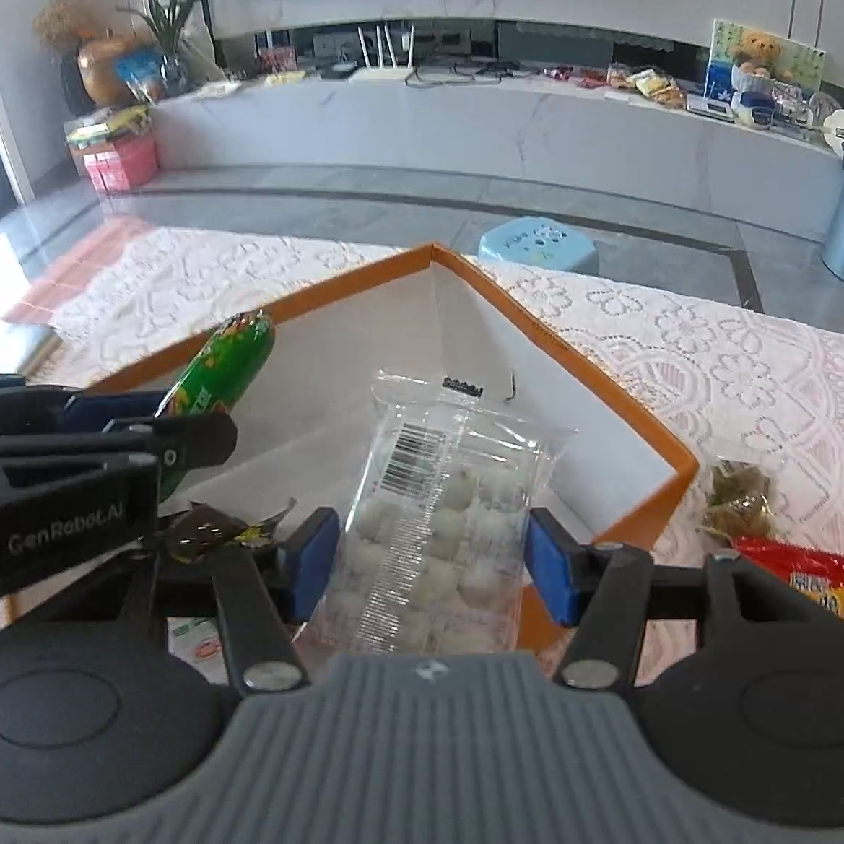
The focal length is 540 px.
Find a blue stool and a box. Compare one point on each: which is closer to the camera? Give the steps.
Blue stool: pixel (539, 245), depth: about 100.5 cm
Box: pixel (598, 435), depth: about 26.0 cm
Compare the depths: 26.0 < 100.5
Closer: box
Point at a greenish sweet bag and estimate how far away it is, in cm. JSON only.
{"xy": [741, 494], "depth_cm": 28.0}
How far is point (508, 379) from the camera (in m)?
0.317
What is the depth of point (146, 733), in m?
0.045
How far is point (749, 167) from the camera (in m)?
1.262
